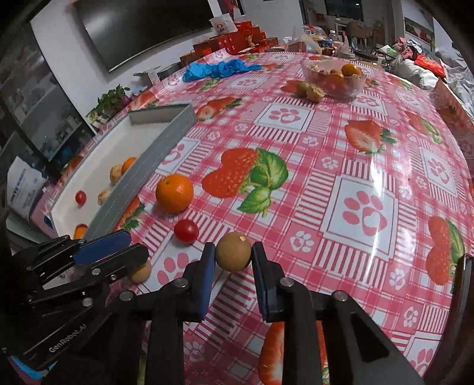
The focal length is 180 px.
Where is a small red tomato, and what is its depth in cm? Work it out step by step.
Position in the image: (186, 230)
Edges: (177, 222), (195, 240)
Size in the image = √((195 - 177)² + (240 - 222)²) = 25 px
Real size ≈ 2.2 cm
Depth = focal length · real size / size in the image = 180 · 2.2 / 25 = 15.8 cm
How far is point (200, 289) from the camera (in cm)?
7.7
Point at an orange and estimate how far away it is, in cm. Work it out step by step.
Position in the image: (175, 190)
Edges: (168, 175), (180, 211)
Size in the image = √((180 - 168)² + (211 - 175)²) = 38 px
Real size ≈ 3.7 cm
Depth = focal length · real size / size in the image = 180 · 3.7 / 38 = 17.5 cm
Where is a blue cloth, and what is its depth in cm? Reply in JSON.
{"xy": [198, 71], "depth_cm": 43.4}
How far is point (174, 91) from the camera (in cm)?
41.9
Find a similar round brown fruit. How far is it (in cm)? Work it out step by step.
Position in the image: (234, 248)
Edges: (232, 272), (234, 232)
Size in the image = √((234 - 232)² + (272 - 232)²) = 40 px
Real size ≈ 2.6 cm
Depth = focal length · real size / size in the image = 180 · 2.6 / 40 = 11.7 cm
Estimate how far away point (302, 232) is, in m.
0.14
